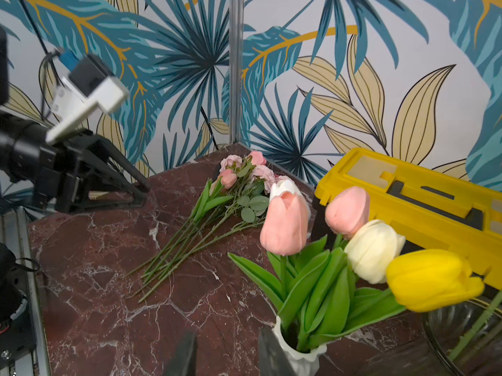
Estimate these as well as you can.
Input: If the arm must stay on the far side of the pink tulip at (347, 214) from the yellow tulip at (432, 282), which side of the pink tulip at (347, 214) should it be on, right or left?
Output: left
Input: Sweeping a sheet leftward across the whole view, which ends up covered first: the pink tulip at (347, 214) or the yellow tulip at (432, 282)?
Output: the yellow tulip
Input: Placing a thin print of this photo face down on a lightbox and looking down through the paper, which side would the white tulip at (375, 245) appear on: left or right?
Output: left
